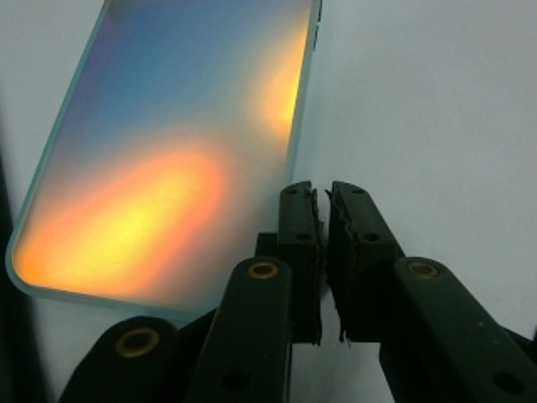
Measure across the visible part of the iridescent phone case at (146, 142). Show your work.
Actual size ≈ 7.4 cm
Edge pixels: (55, 126), (290, 168)
Apparent size = sqrt((290 - 55)^2 + (168 - 126)^2) = 239 px
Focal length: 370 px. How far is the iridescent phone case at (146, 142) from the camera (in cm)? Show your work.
Distance = focal length * actual size / apparent size = 370 * 7.4 / 239 = 11.5 cm
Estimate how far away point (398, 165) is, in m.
0.12
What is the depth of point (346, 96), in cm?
12.8
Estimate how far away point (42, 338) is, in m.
0.10
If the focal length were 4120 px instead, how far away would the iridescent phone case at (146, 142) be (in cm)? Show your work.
Distance = focal length * actual size / apparent size = 4120 * 7.4 / 239 = 127.6 cm
